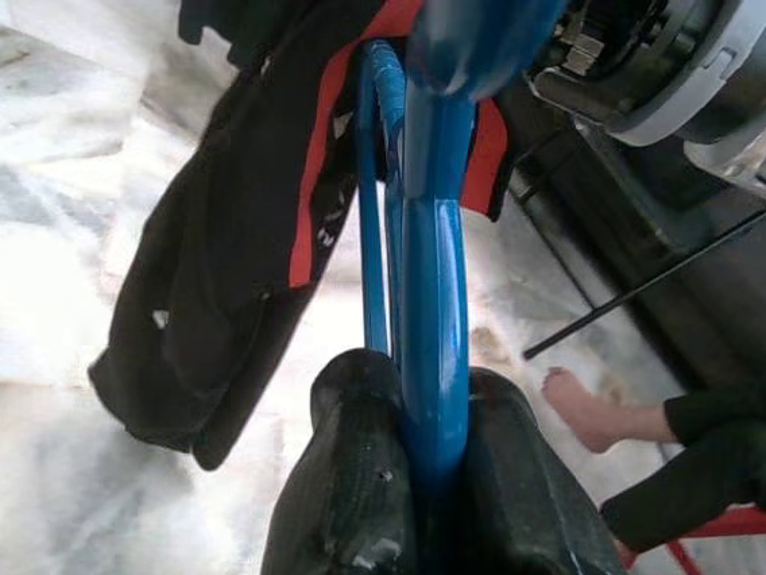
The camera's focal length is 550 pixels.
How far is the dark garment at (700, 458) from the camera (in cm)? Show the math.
Real size ≈ 19.5 cm
Endpoints: (685, 397), (715, 517)
Size in pixels = sqrt((715 - 685)^2 + (517 - 397)^2) = 124 px
Distance from the camera = focal length * real size / size in pixels = 550 * 19.5 / 124 = 86.5 cm
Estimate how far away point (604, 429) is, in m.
1.049
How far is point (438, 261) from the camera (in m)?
0.068
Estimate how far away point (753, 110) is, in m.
0.169
